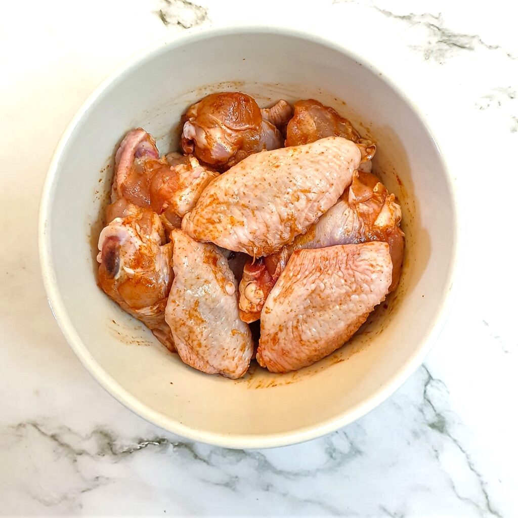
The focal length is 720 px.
How far is the pile of chicken pieces from where the picture was taken?
1) 248.2 cm
2) 136.8 cm
3) 75.4 cm
4) 41.6 cm
4)
Tell me how far into the scene the white ceramic bowl sits, measured from the camera.
1) 42.0 cm
2) 70.8 cm
3) 25.0 cm
1)
For the log: distance between the white ceramic bowl seen at <260, 388> and the pile of chicken pieces seen at <251, 235>?
1) 12.8 cm
2) 8.9 cm
2)
Need depth of the bowl rim from the camera.
1) 19.9 cm
2) 37.3 cm
3) 10.6 cm
4) 70.1 cm
2)
What is the distance between the camera and the spot at <440, 260>?
1) 22.4 cm
2) 39.1 cm
2)
What is the direct line distance between the bowl rim seen at <134, 400> and the spot at <440, 260>?
1) 8.3 cm
2) 12.2 cm
3) 17.9 cm
3)
